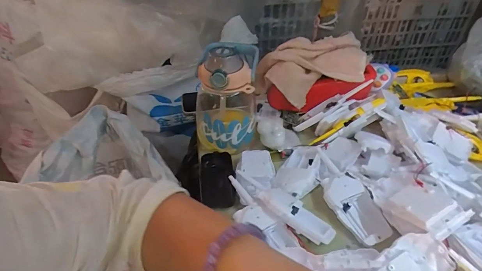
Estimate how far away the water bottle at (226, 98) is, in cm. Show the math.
Opposite edges: (228, 42), (223, 152)
Real size ≈ 19.7 cm
Size in pixels = √((228 − 223)² + (152 − 42)²) = 110 px
Focal length ≈ 300 px
Depth = focal length × real size ÷ size in pixels = 300 × 19.7 ÷ 110 = 53.7 cm
